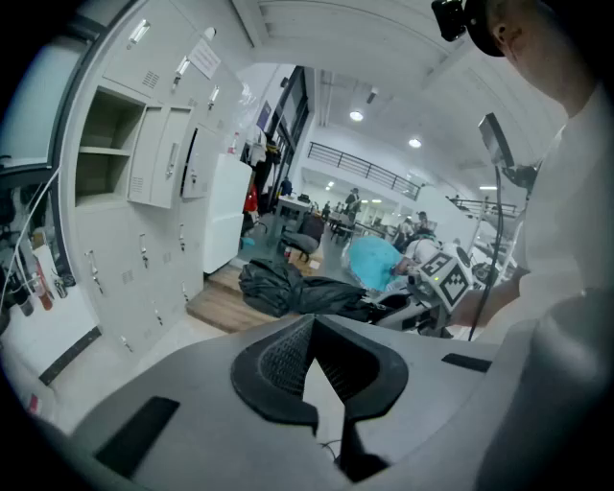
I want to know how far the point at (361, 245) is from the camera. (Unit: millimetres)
It's roughly 1845 millimetres from the lens.
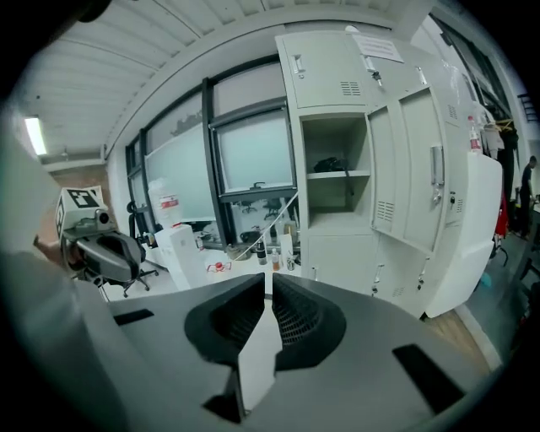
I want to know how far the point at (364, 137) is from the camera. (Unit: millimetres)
It's roughly 393 millimetres from the lens.
